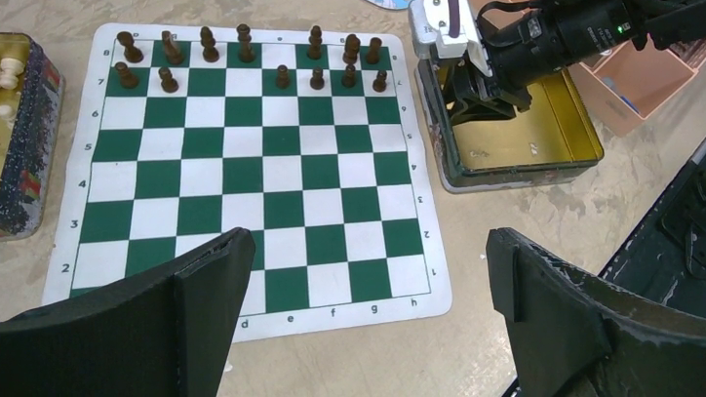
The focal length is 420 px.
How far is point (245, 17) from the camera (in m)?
0.488
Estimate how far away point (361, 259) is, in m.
0.391
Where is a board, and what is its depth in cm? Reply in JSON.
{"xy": [241, 173], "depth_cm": 40.2}
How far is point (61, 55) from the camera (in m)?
0.416
